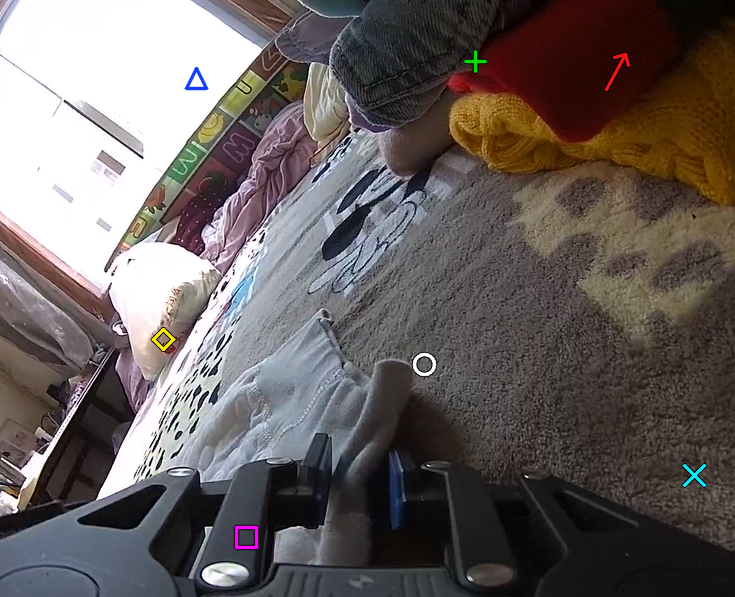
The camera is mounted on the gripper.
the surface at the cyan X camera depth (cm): 6.7
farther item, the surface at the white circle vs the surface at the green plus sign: surface at the white circle
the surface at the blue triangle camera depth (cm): 155.4
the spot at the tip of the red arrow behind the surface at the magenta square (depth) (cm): 2.3
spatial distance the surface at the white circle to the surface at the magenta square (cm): 11.9
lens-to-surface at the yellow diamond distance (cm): 111.1
